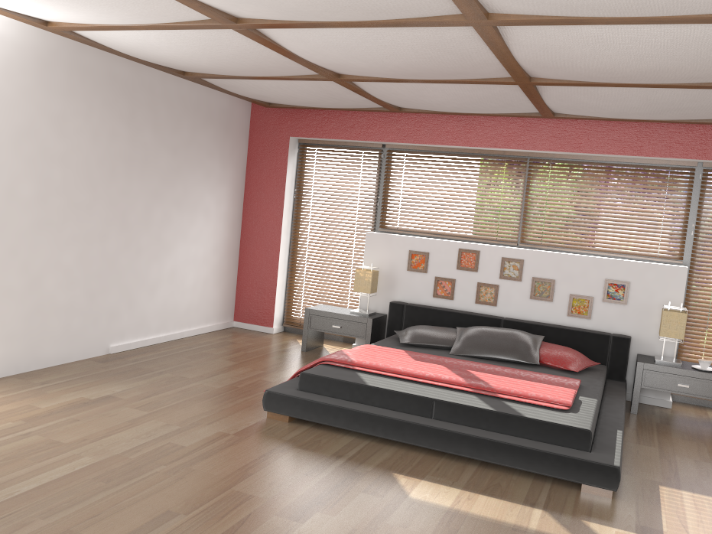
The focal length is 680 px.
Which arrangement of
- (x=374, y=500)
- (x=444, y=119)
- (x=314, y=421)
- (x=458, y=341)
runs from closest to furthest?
1. (x=374, y=500)
2. (x=314, y=421)
3. (x=458, y=341)
4. (x=444, y=119)

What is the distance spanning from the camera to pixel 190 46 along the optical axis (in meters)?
4.33

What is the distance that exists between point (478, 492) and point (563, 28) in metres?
2.37

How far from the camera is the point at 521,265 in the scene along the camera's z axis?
20.2 feet

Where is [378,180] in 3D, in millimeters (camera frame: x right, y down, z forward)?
(229, -894, 6986)

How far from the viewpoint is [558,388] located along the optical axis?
451cm

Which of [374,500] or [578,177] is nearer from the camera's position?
[374,500]

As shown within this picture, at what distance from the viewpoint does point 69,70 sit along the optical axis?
4.98 metres

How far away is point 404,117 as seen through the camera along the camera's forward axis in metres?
6.63

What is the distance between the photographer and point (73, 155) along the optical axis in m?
5.11

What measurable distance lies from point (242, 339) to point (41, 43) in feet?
10.8

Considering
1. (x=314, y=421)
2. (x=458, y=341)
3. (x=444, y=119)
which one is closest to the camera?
(x=314, y=421)

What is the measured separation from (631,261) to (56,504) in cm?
476

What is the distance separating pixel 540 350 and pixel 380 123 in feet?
8.99

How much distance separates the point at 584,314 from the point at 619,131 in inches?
64.1

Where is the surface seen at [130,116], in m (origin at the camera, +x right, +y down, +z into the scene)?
(-1.87, -1.24, 5.62)

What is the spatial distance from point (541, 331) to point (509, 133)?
6.02ft

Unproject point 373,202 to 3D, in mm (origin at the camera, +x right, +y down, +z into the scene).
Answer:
(181, -665, 6978)

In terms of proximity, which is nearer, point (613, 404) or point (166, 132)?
point (613, 404)

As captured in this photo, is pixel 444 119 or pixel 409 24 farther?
pixel 444 119

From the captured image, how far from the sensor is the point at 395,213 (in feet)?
22.6

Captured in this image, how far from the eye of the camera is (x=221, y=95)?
22.2 ft

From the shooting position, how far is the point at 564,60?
3750mm
